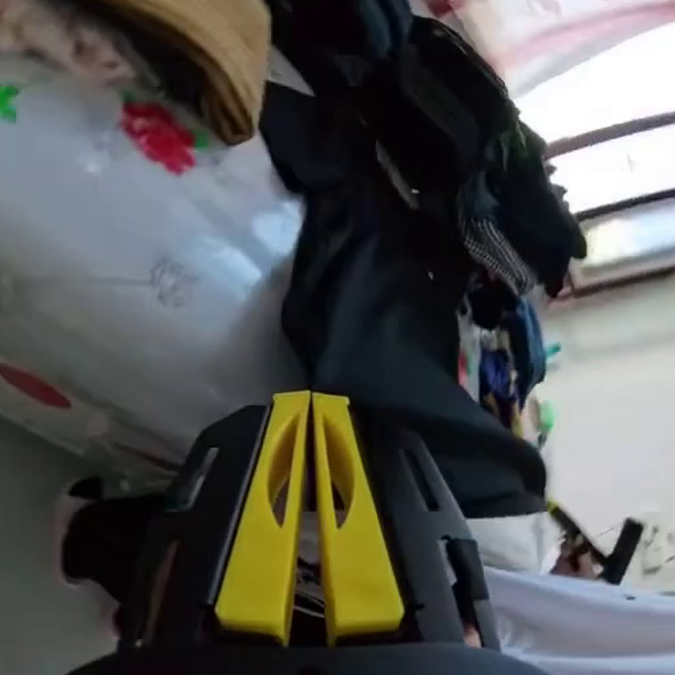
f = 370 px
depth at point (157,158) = 29.1 centimeters
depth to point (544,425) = 212.2 centimeters
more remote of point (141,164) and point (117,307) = point (141,164)
